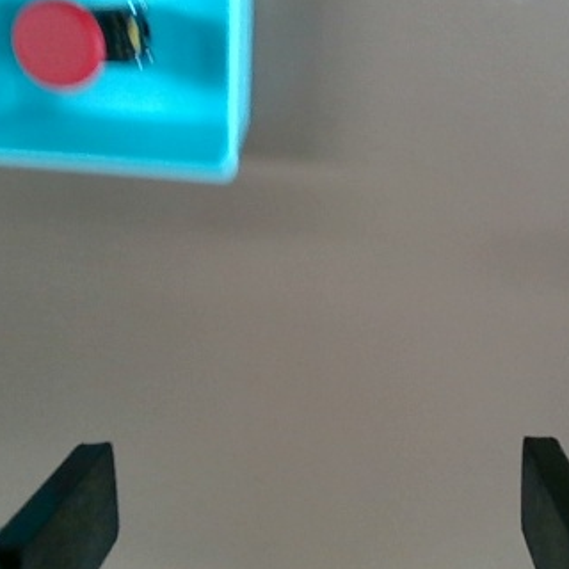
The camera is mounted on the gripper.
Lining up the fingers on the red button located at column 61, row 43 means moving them 4.5 inches left and 4.5 inches up.
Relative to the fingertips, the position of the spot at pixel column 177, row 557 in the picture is lower.
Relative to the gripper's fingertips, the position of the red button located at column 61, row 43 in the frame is higher.
